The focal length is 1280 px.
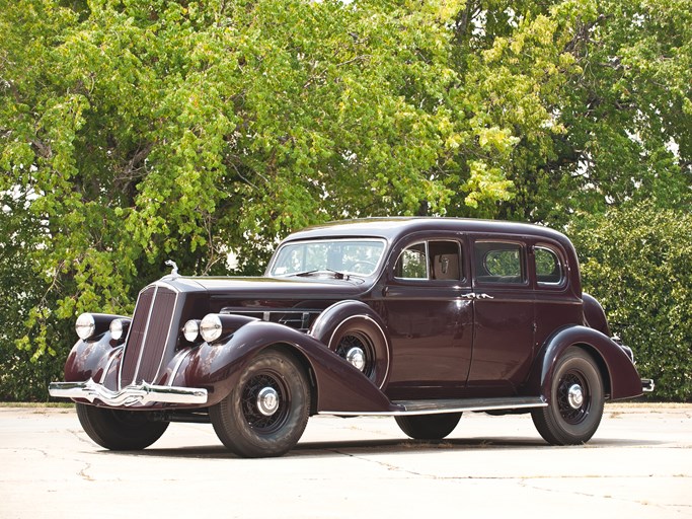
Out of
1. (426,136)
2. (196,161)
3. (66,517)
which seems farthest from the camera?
(426,136)

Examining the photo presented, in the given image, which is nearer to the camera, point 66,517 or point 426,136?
point 66,517

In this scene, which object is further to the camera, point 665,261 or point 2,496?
point 665,261

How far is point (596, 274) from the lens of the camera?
22.0 metres

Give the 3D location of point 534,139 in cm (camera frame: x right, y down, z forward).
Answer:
(411, -262, 2798)

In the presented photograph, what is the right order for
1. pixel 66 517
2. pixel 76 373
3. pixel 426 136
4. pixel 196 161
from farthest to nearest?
pixel 426 136, pixel 196 161, pixel 76 373, pixel 66 517

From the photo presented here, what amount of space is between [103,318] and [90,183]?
10.7 metres

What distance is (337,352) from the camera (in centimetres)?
1145

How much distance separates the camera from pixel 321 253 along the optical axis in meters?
12.8

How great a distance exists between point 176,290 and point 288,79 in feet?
35.9

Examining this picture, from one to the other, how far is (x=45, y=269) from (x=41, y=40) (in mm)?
3831

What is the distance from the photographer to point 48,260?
67.9 ft

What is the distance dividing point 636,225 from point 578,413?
10.1 meters

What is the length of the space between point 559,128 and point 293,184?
7754 mm

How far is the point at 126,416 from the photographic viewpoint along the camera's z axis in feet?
40.0

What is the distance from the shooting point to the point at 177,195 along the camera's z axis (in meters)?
21.5

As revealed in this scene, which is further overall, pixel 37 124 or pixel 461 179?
pixel 461 179

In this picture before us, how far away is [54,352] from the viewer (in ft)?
67.4

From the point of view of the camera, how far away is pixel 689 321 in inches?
835

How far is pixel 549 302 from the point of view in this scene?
43.5 ft

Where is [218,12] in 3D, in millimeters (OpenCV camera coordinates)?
(-2257, -4361, 22688)

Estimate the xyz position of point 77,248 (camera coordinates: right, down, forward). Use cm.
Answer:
(-430, -17, 2053)

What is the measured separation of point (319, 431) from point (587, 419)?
3418 millimetres
